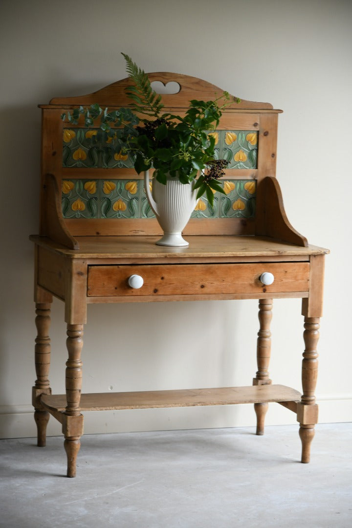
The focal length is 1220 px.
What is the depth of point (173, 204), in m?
4.844
